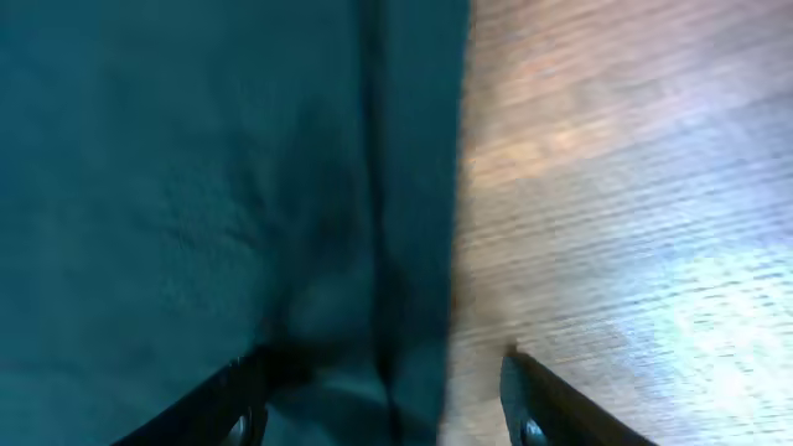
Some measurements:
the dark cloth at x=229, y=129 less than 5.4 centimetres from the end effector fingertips no
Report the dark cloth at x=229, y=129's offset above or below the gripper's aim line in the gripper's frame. up: 5.2 centimetres
